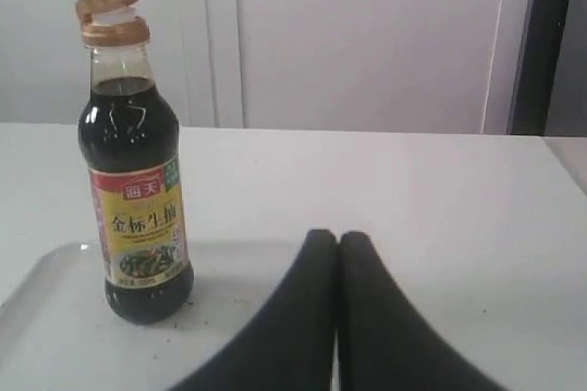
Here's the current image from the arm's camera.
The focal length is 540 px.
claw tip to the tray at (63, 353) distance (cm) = 35.7
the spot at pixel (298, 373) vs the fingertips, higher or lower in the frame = lower
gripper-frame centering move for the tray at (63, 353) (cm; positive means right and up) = [-19.4, -21.5]
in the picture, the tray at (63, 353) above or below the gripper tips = below
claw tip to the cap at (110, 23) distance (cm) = 28.1
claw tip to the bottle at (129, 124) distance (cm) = 27.6
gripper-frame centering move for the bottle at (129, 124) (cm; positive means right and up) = [-13.5, -5.0]
